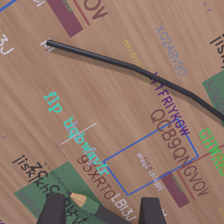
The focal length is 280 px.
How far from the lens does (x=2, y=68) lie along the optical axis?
0.175 metres

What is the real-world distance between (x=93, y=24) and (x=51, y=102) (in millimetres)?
57

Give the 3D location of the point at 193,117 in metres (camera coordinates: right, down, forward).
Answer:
(0.058, 0.004, 0.203)

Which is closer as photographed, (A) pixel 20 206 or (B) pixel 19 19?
(B) pixel 19 19

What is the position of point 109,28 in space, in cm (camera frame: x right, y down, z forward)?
(-0.1, -5.2, 17.4)

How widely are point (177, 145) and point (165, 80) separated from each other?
5.3 centimetres

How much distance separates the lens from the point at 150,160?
0.693 ft

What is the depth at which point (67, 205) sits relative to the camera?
8.55 inches

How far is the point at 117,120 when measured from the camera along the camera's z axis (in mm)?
197

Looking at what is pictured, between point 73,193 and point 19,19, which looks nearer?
point 19,19

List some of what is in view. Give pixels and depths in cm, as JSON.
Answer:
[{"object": "pencil", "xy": [96, 209], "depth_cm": 21.0}]

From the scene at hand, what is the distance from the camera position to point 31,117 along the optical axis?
189 mm

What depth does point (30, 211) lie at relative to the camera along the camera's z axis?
21.5 centimetres

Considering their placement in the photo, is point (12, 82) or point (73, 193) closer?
point (12, 82)

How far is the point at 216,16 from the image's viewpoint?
0.179 m

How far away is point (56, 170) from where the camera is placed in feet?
0.674

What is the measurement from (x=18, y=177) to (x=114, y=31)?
0.124 m

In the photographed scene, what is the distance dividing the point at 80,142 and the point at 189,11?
11.3 centimetres
